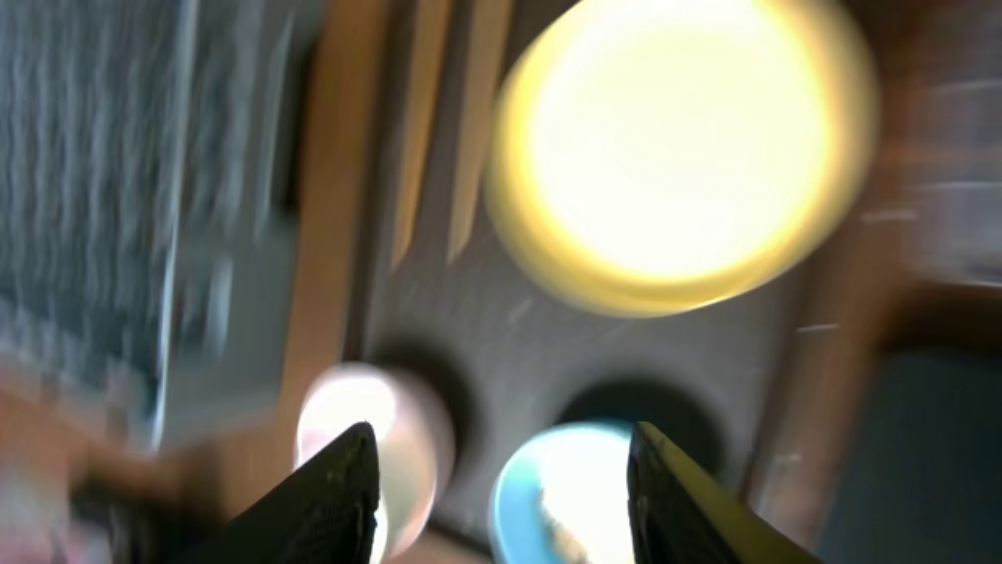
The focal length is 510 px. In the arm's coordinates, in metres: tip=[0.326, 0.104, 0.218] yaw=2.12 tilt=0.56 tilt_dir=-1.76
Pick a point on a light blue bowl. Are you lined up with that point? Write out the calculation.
Light blue bowl: pixel (520, 535)
Where the gripper would land: (657, 319)
Offset right in the picture ≈ -0.074 m
Offset up in the picture ≈ -0.136 m
Picture right, in the arm's axes = (cos(yaw), sin(yaw)) = (cos(2.12), sin(2.12)) = (-0.522, 0.853)
Picture up, in the arm's axes = (-sin(yaw), cos(yaw)) = (-0.853, -0.522)
Move = offset right × picture right + offset up × picture up = -0.074 × (-0.522, 0.853) + (-0.136) × (-0.853, -0.522) = (0.155, 0.008) m
Goal = tip + move = (0.326, 0.104) + (0.155, 0.008) = (0.481, 0.112) m
Length of the move = √(0.155² + 0.008²) = 0.155 m
Lined up (within 0.02 m)? 0.155 ≥ 0.02, so no
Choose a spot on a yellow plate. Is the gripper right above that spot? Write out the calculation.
Yellow plate: pixel (683, 148)
Where the gripper would land: (657, 319)
Offset right in the picture ≈ 0.011 m
Offset up in the picture ≈ 0.097 m
Picture right, in the arm's axes = (cos(yaw), sin(yaw)) = (cos(2.12), sin(2.12)) = (-0.522, 0.853)
Picture up, in the arm's axes = (-sin(yaw), cos(yaw)) = (-0.853, -0.522)
Move = offset right × picture right + offset up × picture up = 0.011 × (-0.522, 0.853) + 0.097 × (-0.853, -0.522) = (-0.088, -0.041) m
Goal = tip + move = (0.326, 0.104) + (-0.088, -0.041) = (0.238, 0.063) m
Length of the move = √((-0.088)² + (-0.041)²) = 0.097 m
Lined up (within 0.02 m)? 0.097 ≥ 0.02, so no
